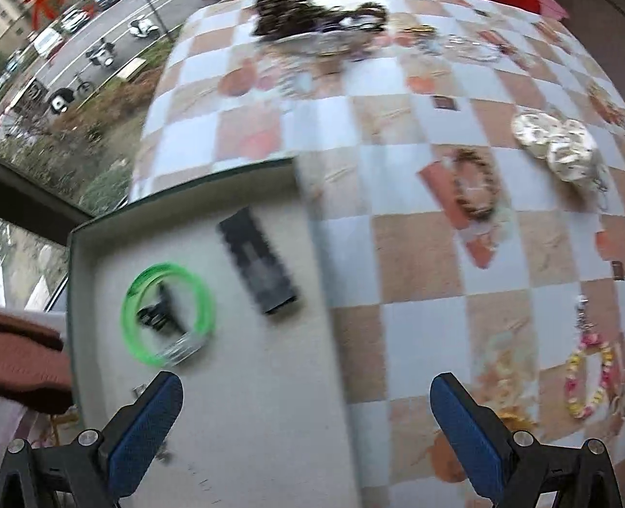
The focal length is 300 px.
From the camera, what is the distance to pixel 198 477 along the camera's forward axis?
16.7cm

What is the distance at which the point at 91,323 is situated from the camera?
207 mm

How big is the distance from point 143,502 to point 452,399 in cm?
26.8

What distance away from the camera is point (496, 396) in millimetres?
171

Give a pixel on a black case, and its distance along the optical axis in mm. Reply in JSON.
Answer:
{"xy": [257, 260], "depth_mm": 207}

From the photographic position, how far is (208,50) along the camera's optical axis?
311 mm

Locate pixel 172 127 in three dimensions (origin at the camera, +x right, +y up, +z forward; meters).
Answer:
(-0.143, 0.136, 0.269)

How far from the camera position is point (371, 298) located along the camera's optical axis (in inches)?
7.98

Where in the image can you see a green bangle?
[168,313]

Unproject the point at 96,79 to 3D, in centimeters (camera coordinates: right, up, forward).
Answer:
(-189.7, 165.8, 182.5)

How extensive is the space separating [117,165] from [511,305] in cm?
174.3

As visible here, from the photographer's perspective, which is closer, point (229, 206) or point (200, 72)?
point (229, 206)

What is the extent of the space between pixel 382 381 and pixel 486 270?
114mm

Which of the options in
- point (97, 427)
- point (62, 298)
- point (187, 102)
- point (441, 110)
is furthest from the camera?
point (62, 298)

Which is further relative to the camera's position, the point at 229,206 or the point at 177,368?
the point at 229,206

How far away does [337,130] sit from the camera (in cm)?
24.8

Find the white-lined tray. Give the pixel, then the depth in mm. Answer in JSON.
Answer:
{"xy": [253, 441], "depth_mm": 174}

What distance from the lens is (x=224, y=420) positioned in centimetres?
18.0

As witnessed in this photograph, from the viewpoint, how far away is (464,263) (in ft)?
0.667

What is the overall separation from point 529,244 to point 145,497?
395 millimetres
